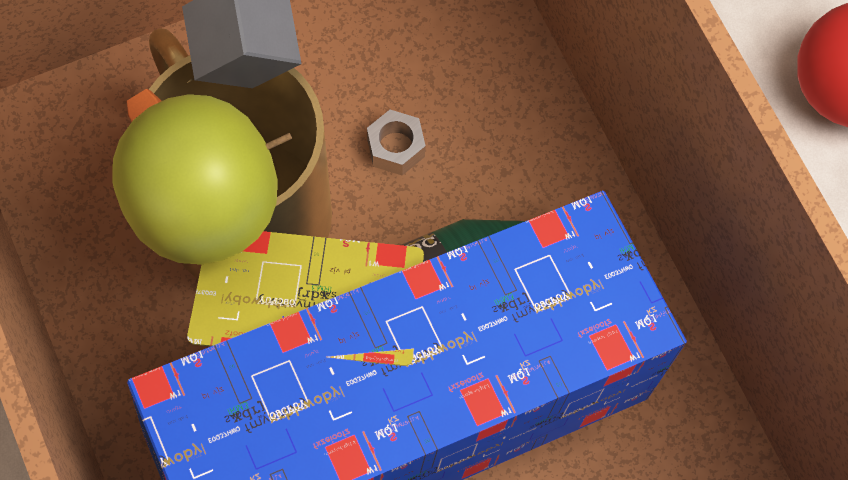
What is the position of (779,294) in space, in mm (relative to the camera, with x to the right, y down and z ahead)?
(144, 22, 627)

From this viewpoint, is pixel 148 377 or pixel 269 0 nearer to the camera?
pixel 148 377

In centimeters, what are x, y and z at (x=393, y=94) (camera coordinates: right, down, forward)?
(-1.5, -7.2, 76.7)

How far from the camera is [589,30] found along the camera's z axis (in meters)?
0.722

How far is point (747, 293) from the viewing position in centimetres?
66.1

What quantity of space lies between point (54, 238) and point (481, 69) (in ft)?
0.733

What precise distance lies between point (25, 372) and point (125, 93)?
23.4 centimetres

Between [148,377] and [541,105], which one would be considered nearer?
[148,377]

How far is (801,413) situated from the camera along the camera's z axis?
0.657 meters

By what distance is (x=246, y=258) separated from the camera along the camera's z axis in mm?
609

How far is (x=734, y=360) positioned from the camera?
71.2 centimetres

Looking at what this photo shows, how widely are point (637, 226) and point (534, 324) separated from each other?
0.163 m

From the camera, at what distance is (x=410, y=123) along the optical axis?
746 mm

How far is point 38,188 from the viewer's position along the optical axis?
0.745 m

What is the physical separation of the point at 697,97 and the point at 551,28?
16.4cm

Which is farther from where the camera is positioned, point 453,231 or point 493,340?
point 453,231

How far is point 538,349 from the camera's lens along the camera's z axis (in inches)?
23.41
